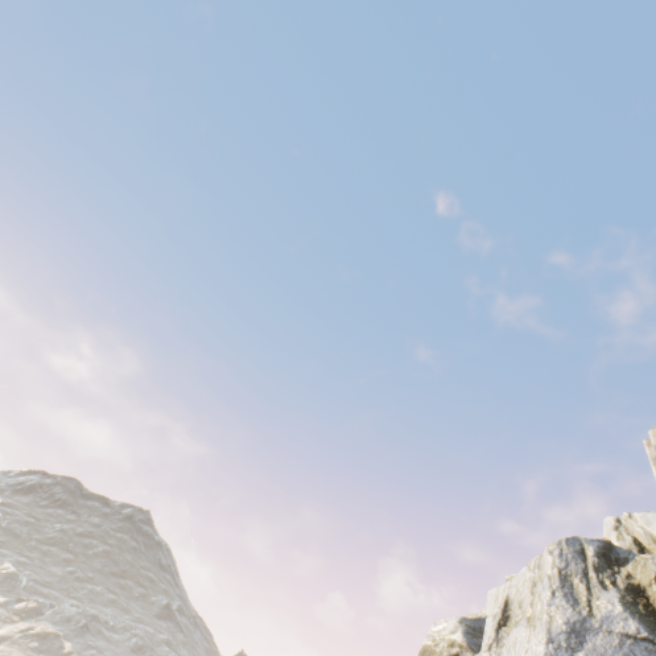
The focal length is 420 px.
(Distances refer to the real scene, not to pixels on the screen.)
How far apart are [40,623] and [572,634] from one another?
219 feet

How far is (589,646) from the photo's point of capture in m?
14.2

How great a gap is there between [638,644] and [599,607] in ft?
4.41

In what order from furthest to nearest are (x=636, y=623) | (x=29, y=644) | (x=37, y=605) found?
(x=37, y=605)
(x=29, y=644)
(x=636, y=623)

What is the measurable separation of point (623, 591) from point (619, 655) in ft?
7.78

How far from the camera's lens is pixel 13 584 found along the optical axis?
194ft

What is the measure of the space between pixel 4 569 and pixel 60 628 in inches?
633

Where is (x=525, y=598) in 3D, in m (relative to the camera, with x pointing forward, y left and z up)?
(18.18, -8.26, -11.55)

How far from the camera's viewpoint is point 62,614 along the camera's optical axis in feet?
188

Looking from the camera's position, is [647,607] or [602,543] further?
[602,543]

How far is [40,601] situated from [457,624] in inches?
2565

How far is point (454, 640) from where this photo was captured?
842 inches

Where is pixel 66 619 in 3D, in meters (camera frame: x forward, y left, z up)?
(56.08, 37.42, -41.58)

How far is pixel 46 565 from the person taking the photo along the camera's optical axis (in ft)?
241

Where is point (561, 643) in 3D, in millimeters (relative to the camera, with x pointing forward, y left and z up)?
(14620, -7835, -10795)

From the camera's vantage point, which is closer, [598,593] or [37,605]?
[598,593]

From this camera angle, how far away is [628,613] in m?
14.4

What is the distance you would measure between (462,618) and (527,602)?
18.8 ft

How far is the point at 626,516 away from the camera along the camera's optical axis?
19.9 m

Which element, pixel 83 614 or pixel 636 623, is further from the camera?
pixel 83 614

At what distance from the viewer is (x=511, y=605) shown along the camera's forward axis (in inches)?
779

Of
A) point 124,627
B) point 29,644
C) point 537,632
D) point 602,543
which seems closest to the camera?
point 537,632

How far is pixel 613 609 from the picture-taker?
14671 millimetres
